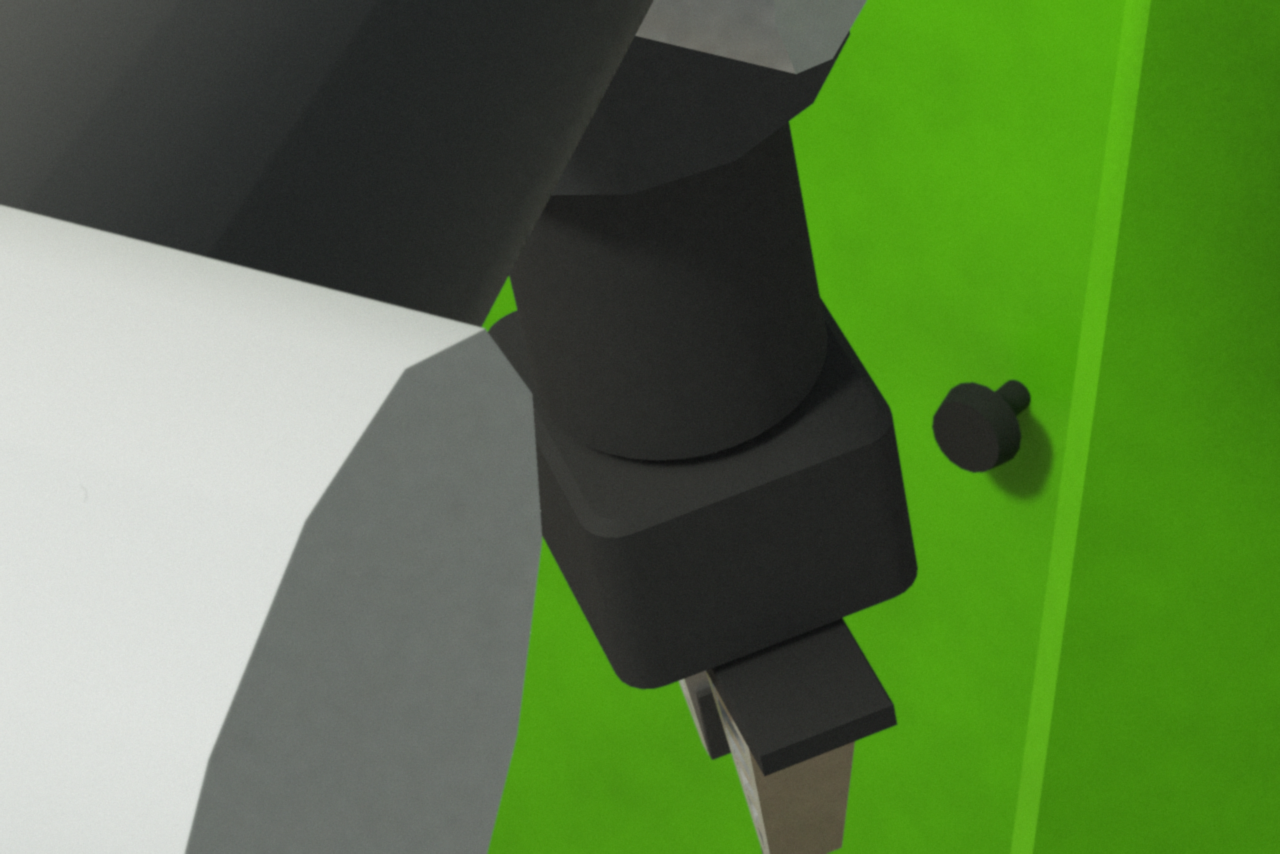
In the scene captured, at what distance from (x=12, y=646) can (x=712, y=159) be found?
0.352m

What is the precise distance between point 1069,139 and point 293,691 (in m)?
1.009

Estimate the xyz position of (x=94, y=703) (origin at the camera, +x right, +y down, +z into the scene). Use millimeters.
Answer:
(-43, 22, 378)

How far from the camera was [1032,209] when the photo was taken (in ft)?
4.611

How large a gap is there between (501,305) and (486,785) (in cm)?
111.4

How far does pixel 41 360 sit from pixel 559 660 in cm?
124.5

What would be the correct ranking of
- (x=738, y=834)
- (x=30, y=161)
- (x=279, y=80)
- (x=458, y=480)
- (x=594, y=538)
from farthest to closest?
(x=738, y=834) > (x=594, y=538) > (x=279, y=80) > (x=30, y=161) > (x=458, y=480)

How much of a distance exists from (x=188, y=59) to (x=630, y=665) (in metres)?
0.327

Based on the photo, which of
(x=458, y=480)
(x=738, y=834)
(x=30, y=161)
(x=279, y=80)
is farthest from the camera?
(x=738, y=834)

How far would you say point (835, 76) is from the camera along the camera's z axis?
4.688 ft

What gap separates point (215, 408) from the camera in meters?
0.394

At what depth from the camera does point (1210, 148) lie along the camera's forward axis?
101.9 cm

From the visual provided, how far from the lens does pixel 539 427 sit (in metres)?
0.794

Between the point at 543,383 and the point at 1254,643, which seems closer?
the point at 543,383

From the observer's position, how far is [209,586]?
381 millimetres

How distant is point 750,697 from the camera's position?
798 mm

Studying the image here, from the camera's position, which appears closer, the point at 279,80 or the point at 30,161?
the point at 30,161

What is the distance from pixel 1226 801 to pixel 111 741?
789mm

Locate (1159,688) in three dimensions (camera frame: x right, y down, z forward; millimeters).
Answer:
(121, 61, 1114)

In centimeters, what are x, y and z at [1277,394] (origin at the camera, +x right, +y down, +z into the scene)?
(14.2, -0.7, 106.6)

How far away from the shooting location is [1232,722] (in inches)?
44.33

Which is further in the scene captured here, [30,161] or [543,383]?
[543,383]

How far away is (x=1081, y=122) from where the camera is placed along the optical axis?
137.8 cm
